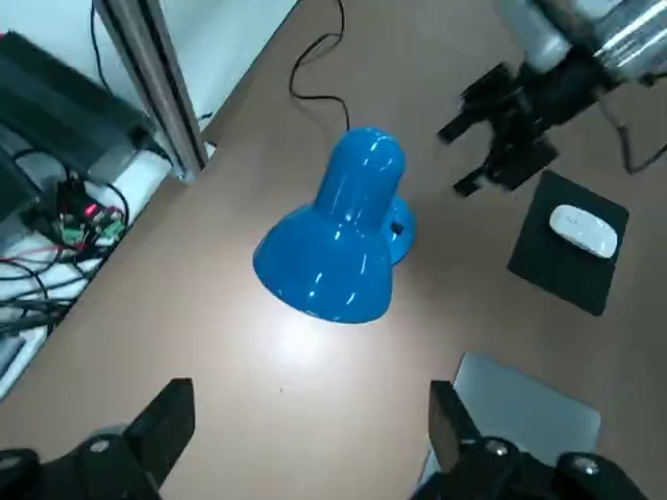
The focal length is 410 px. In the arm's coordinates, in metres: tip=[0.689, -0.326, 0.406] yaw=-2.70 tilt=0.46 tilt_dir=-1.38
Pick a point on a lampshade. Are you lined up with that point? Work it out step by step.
Lampshade: at (341, 245)
Where the gripper would land: (296, 388)
Offset right in the image ≈ 0.023 m
Offset up in the image ≈ 0.094 m
Image right, in the arm's axes = (cos(yaw), sin(yaw)) = (cos(-2.70), sin(-2.70)) = (-0.904, -0.427)
Image up, in the arm's axes = (-sin(yaw), cos(yaw)) = (0.427, -0.904)
Move = offset right × image right + offset up × image up = 0.023 × (-0.904, -0.427) + 0.094 × (0.427, -0.904) = (0.019, -0.095) m
Goal = tip + move = (0.689, -0.326) + (0.019, -0.095) = (0.708, -0.421) m
Distance to move = √(0.019² + (-0.095)²) = 0.097 m
Lined up (within 0.02 m)? 0.097 ≥ 0.02, so no
